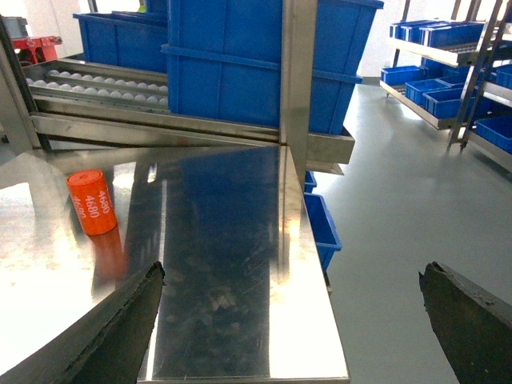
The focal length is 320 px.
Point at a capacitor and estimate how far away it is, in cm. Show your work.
Position in the image: (93, 202)
Edges: (83, 171), (101, 234)
Size in pixels = √((101 − 83)² + (234 − 171)²) = 66 px
Actual size ≈ 9.4 cm
Depth = focal length × actual size ÷ size in pixels = 320 × 9.4 ÷ 66 = 45.6 cm
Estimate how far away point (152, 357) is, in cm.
29.7
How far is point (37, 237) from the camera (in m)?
0.46
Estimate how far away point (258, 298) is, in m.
0.36
